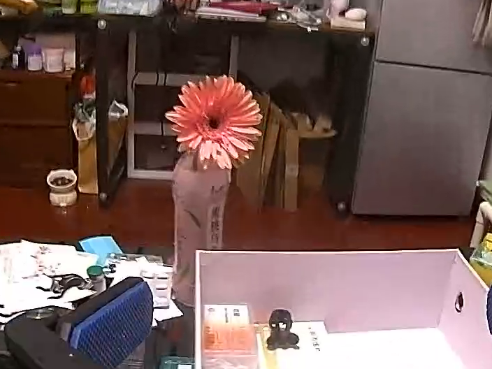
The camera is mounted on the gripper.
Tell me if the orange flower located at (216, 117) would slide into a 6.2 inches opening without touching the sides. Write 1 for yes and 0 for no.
1
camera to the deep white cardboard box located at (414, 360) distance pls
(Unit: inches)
21.2 inches
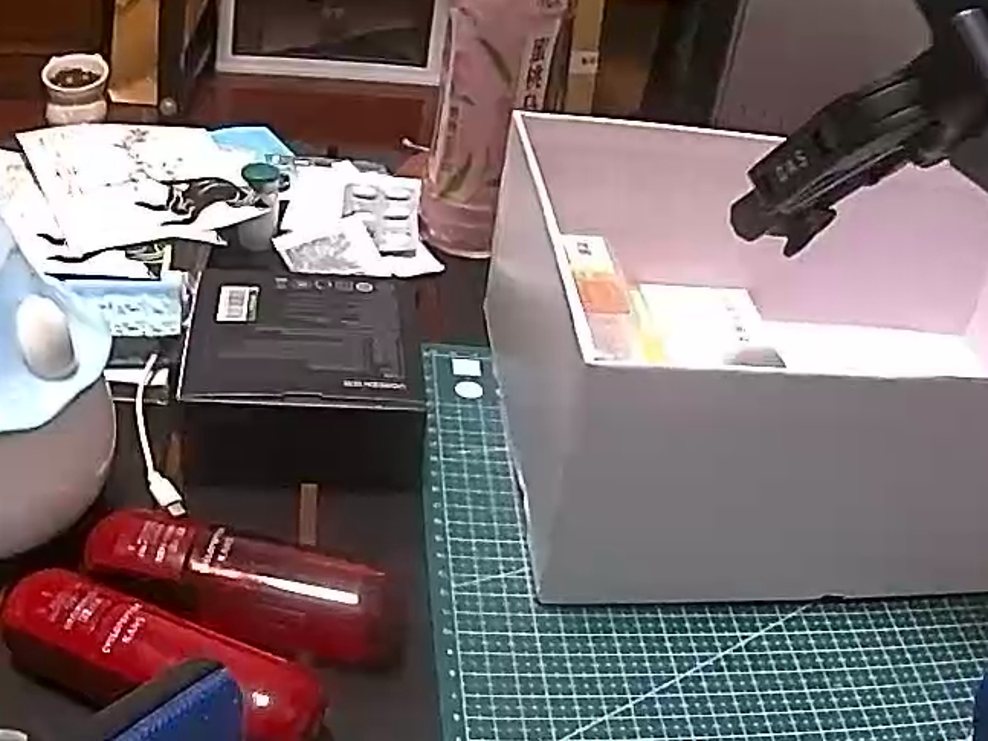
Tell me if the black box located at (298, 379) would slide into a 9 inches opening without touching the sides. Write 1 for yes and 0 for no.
1
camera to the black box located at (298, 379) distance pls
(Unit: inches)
17.4 inches
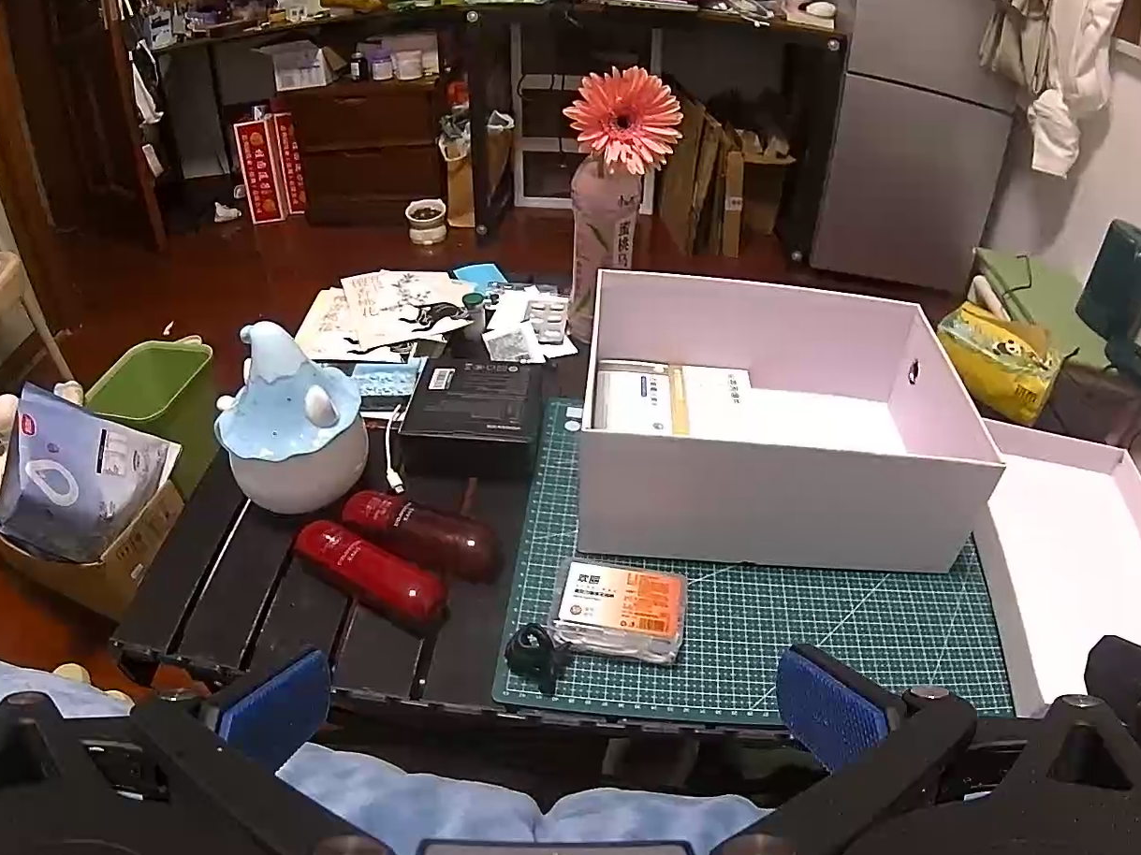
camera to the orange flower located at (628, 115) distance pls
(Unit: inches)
20.6 inches
